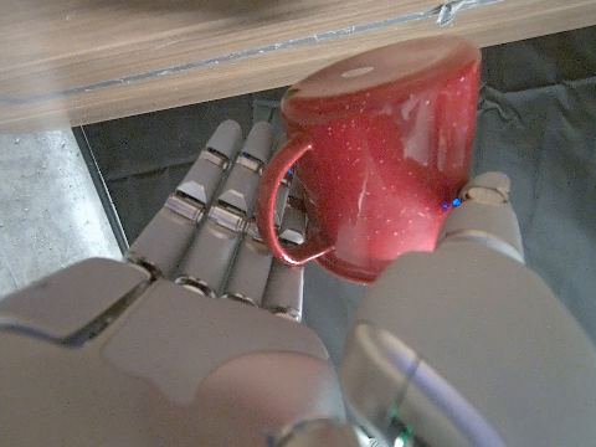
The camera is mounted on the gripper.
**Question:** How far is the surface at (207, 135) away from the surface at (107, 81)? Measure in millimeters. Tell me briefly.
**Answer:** Roughly 294 mm.

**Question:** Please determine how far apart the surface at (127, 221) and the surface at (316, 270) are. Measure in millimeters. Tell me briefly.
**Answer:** Around 458 mm, point to point.

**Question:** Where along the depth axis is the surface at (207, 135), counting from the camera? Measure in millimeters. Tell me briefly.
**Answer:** 554 mm or so.

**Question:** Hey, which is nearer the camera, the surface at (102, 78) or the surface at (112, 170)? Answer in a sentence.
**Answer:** That's the surface at (102, 78).

